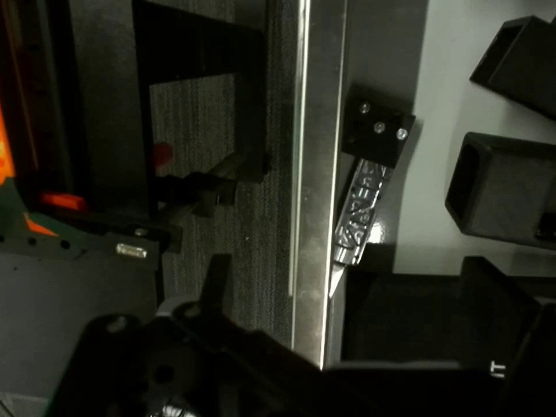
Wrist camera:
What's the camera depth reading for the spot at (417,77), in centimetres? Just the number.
23

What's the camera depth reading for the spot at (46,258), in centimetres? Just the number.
30

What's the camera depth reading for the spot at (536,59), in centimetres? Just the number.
19

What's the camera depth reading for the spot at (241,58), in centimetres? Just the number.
80

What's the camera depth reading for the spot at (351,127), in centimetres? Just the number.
23

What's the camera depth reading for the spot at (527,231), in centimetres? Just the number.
21

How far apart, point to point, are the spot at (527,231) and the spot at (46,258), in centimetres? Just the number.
30

